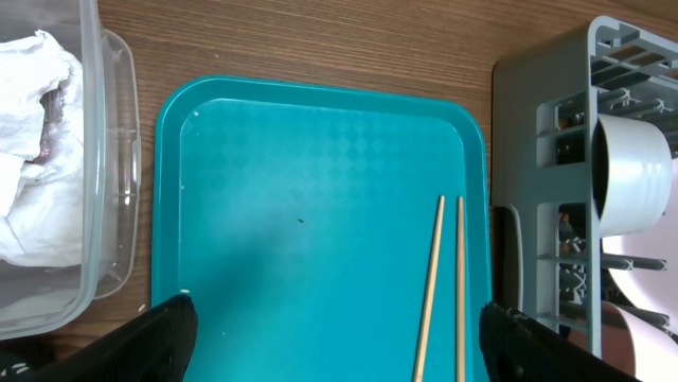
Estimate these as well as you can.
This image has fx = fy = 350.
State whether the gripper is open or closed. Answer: The gripper is open, with its two dark fingers spread wide apart.
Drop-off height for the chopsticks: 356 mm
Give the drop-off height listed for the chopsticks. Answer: 356 mm
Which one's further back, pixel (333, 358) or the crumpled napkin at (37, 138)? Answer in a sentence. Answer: Of pixel (333, 358) and the crumpled napkin at (37, 138), the more remote from the camera is pixel (333, 358).
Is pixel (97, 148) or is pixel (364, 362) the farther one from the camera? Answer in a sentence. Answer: Between pixel (364, 362) and pixel (97, 148), the one that lies farther from the camera is pixel (364, 362).
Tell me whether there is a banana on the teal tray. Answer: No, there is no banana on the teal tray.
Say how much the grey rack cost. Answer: I can't tell what the grey rack cost from a photo.
